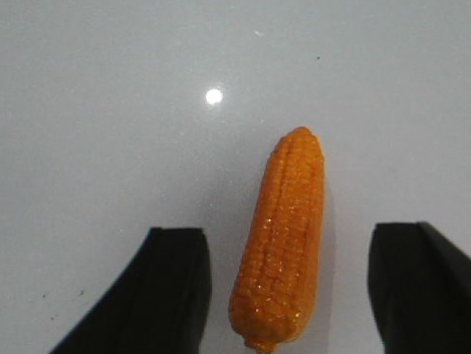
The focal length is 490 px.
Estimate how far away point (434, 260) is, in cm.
9.9
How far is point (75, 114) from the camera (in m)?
0.366
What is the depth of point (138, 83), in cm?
37.8
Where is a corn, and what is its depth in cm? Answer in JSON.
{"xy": [275, 285], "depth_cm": 25.2}
